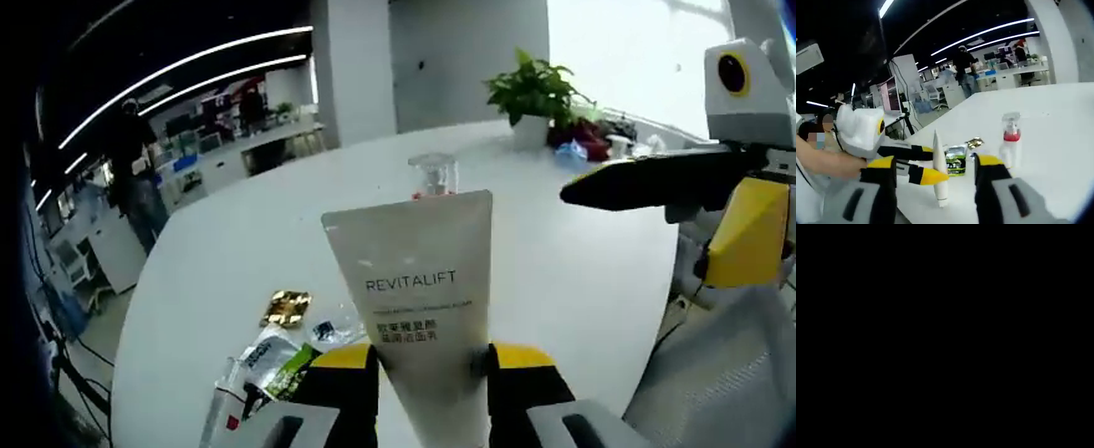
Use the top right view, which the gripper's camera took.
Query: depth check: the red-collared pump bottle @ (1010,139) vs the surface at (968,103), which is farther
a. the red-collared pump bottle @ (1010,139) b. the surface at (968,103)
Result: b. the surface at (968,103)
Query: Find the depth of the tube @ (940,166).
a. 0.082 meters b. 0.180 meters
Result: b. 0.180 meters
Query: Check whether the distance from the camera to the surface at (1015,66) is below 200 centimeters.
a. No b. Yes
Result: a. No
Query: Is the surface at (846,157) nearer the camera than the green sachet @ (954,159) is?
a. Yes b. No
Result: a. Yes
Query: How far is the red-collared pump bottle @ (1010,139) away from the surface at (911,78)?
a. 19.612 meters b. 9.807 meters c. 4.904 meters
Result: c. 4.904 meters
